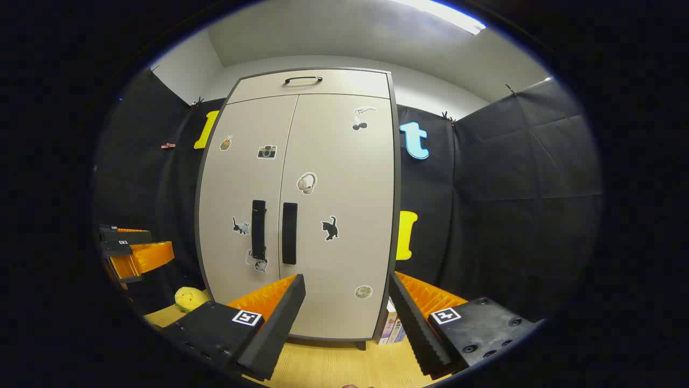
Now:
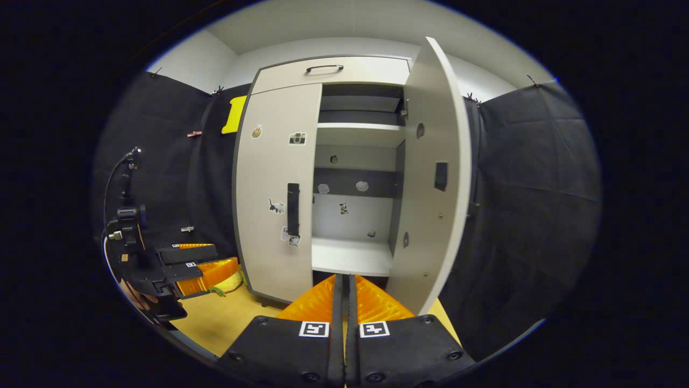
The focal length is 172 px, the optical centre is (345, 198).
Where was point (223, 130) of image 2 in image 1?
[195, 145]
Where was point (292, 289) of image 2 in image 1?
hidden
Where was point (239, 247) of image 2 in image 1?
[202, 270]
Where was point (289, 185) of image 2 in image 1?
[254, 202]
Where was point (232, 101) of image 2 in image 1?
[209, 115]
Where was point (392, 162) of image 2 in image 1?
hidden
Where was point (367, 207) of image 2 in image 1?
hidden
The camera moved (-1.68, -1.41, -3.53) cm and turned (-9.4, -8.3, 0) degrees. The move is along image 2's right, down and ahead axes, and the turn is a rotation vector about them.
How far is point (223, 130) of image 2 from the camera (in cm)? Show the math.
In image 1: (195, 145)
Lens distortion: too large to triangulate
Estimated depth ≈ 90.2 cm
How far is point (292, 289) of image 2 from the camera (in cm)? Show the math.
In image 1: hidden, so can't triangulate
Estimated depth ≈ 47.8 cm
